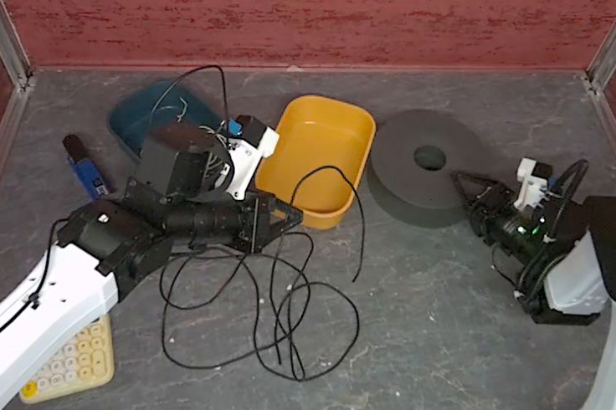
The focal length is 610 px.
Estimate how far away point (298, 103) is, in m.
1.11
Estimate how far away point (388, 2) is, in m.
1.13
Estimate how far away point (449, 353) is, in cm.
88.3
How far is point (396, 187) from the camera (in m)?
0.99
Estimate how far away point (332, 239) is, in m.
0.99
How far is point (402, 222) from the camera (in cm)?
100.9
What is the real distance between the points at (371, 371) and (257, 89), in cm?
57.7
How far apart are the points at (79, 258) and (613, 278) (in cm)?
50.2
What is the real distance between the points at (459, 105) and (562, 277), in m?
0.49
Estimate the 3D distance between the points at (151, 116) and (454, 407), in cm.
71.3
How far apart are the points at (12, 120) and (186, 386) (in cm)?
66.1
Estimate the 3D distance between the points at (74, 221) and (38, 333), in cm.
10.7
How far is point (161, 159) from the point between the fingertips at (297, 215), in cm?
22.8
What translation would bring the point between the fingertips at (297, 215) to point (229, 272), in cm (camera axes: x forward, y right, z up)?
22.3, -10.3, -12.2
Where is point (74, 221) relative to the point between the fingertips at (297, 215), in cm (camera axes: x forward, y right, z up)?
-19.1, -20.5, 2.2
